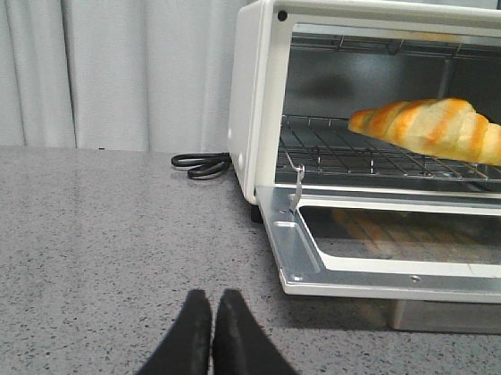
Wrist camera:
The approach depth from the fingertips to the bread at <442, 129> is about 28.9 cm.
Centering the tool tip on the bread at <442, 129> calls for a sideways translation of 20.5 cm to the right.
